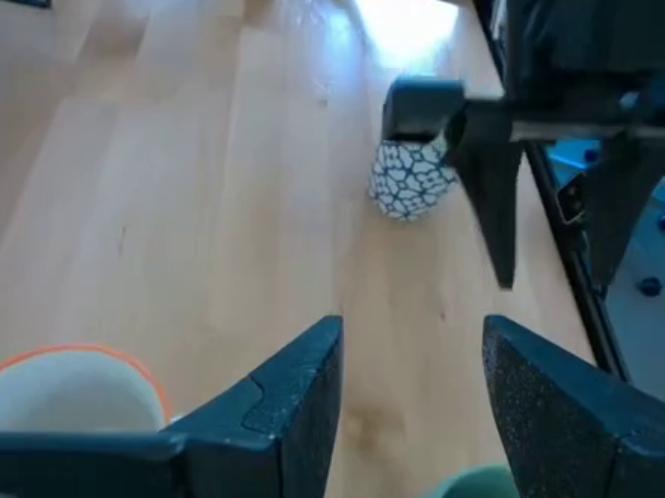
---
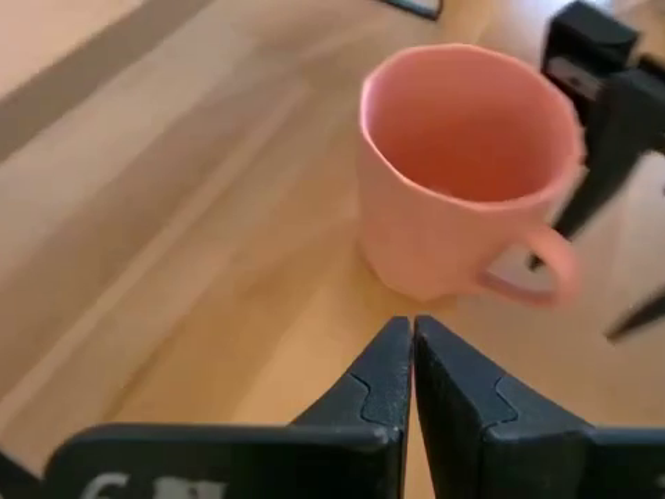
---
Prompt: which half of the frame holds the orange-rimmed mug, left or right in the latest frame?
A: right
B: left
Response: A

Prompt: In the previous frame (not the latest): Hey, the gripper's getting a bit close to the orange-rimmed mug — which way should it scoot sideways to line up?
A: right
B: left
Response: B

